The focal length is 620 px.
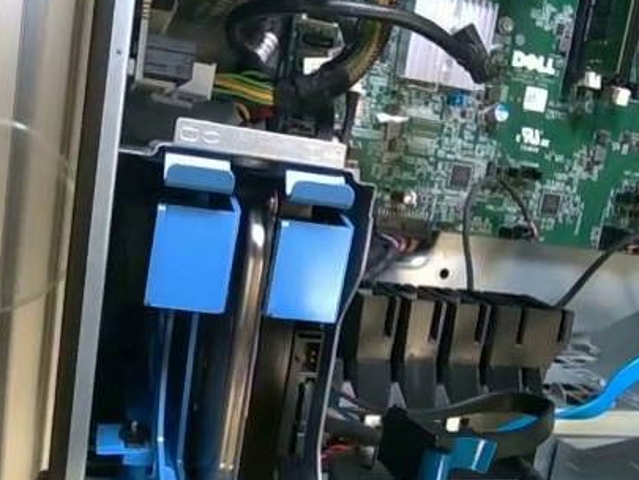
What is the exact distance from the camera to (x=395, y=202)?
324 millimetres

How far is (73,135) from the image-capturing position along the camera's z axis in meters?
0.291

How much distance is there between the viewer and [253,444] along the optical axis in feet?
0.575

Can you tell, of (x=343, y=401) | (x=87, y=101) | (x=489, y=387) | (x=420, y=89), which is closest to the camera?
(x=87, y=101)

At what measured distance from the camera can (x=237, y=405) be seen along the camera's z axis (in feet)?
0.568

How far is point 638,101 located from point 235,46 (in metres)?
0.236

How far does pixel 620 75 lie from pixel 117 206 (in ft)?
0.970

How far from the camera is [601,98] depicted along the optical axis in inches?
13.19

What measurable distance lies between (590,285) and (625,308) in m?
0.034

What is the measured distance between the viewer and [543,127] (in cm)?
34.5

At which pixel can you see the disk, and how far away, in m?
(248, 327), 0.169 m

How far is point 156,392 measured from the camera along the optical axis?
18.7 centimetres

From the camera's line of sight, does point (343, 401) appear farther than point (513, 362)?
No

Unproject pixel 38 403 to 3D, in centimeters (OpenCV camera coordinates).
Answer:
(-14.3, 8.4, 30.5)

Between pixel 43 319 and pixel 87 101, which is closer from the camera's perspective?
pixel 87 101

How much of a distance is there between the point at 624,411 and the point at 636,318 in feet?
0.168

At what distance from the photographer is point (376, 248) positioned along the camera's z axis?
0.321 m

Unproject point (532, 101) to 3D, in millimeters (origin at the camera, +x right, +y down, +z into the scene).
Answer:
(113, -74, 340)
